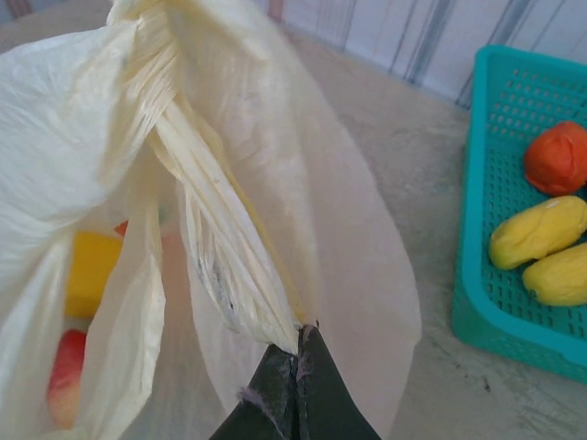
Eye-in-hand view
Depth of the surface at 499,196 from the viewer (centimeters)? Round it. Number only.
44
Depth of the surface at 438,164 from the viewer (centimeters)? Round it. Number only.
47
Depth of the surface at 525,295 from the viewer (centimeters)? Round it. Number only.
36
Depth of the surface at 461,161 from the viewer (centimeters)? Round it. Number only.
47
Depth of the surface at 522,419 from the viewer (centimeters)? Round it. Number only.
30
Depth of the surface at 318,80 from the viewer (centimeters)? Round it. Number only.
54
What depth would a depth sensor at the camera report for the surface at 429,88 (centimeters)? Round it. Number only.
58
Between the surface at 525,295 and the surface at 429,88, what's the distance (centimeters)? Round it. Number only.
35
